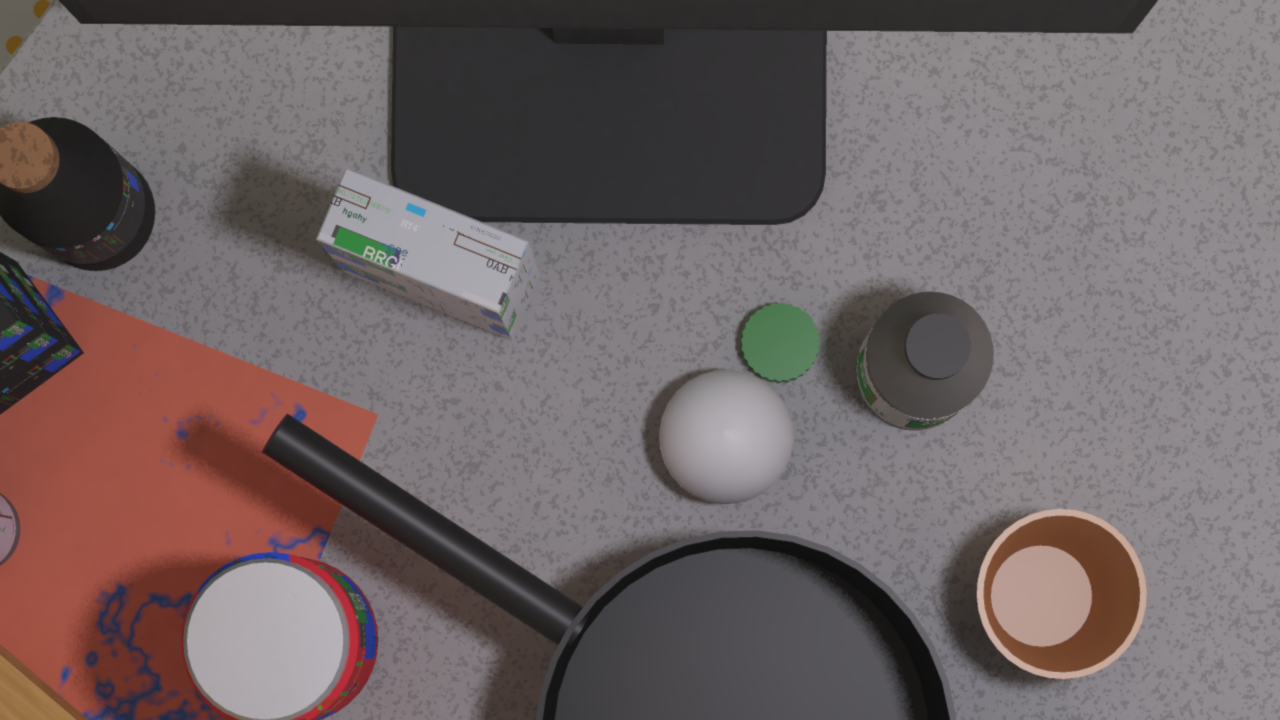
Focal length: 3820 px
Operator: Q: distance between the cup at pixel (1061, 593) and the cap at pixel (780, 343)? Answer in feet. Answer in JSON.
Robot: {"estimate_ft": 0.6}
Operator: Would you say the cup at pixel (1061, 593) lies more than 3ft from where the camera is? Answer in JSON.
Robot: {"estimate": true}
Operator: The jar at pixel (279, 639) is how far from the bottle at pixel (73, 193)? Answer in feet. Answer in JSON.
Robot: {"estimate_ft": 0.7}
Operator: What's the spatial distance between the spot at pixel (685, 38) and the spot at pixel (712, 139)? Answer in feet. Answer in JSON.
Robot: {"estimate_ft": 0.2}
